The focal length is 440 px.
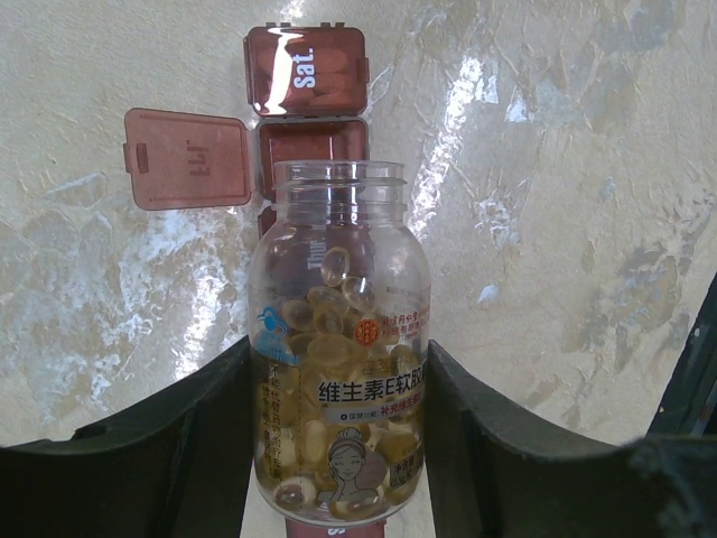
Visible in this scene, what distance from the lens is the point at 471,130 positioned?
0.177m

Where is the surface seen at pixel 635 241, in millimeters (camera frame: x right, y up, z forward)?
(123, 14, 198)

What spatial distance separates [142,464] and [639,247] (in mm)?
211

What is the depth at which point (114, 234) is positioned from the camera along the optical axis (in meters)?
0.164

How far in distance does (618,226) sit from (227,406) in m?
0.181

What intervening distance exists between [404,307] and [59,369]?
0.146 metres

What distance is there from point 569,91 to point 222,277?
16.2 cm

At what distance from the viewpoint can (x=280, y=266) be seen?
0.107 metres

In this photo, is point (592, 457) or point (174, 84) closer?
point (592, 457)

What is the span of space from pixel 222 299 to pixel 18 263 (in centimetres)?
7.5

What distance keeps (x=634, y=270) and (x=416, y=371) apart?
143 millimetres

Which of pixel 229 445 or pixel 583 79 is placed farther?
pixel 583 79

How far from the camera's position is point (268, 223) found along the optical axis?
0.150 metres

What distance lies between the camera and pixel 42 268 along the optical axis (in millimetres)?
162

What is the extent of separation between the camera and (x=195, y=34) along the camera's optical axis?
156 millimetres

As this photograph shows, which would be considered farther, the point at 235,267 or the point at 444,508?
the point at 235,267

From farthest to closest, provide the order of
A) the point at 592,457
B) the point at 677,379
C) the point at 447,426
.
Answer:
the point at 677,379 → the point at 447,426 → the point at 592,457

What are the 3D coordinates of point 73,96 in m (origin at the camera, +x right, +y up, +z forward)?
(-0.104, 0.062, 0.154)

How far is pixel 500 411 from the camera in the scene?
8.3 cm

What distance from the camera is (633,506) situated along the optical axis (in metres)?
0.039

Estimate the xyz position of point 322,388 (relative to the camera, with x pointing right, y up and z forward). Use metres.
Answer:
(-0.010, -0.028, 0.104)

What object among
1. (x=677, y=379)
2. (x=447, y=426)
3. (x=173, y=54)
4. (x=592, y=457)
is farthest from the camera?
(x=677, y=379)

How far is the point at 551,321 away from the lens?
19.8 centimetres
